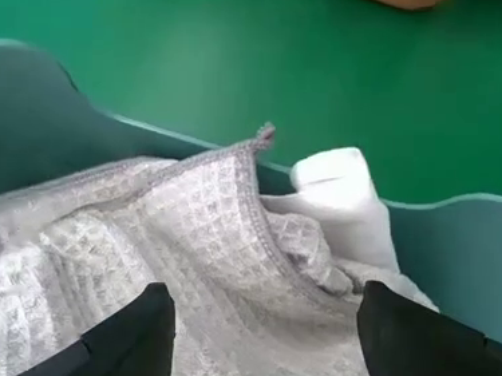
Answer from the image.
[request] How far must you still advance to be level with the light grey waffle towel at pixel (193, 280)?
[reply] approximately 0.057 metres
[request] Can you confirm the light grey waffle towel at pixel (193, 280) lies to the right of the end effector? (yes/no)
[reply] no
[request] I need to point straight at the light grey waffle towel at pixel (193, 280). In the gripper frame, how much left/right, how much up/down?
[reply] left: 0.023 metres; down: 0.021 metres
